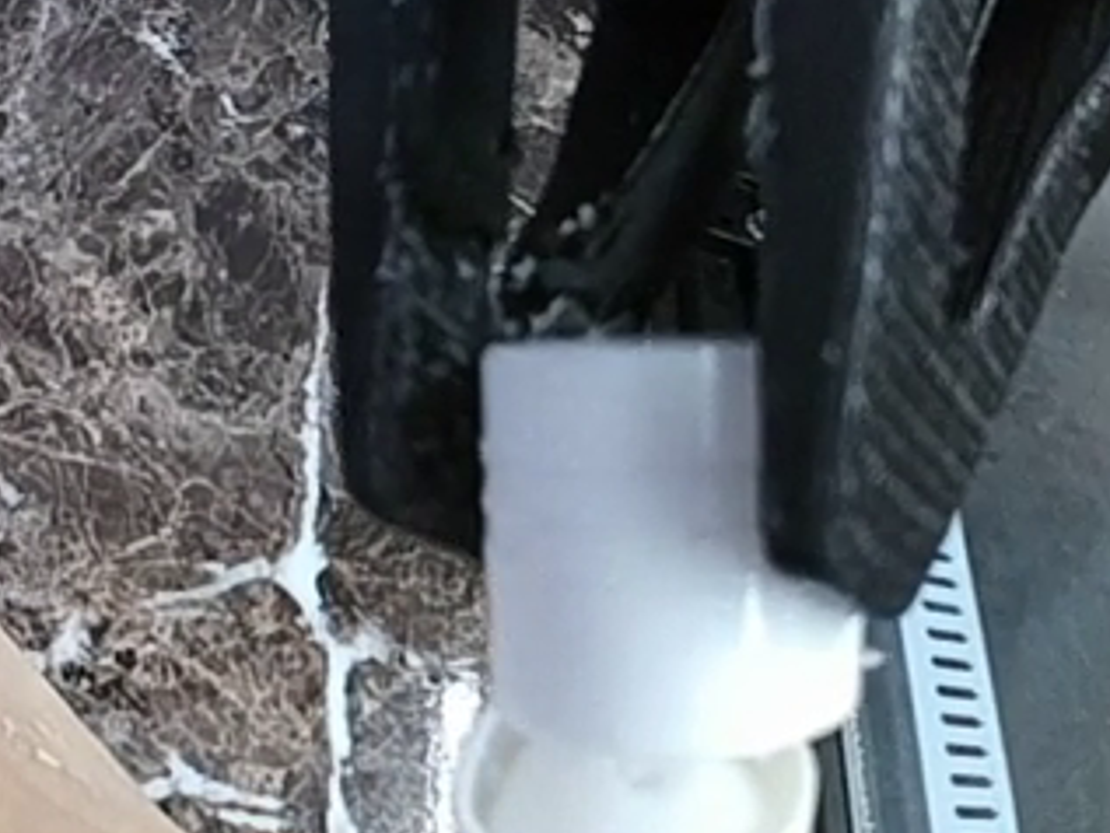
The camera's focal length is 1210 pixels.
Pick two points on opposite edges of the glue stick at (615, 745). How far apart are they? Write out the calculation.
Physical span ≈ 1.9 cm
Edges: (475, 735), (814, 761)
Span in pixels = √((814 - 475)² + (761 - 735)²) = 340 px
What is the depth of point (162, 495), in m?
0.304
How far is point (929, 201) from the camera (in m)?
0.059
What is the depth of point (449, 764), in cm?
29.5
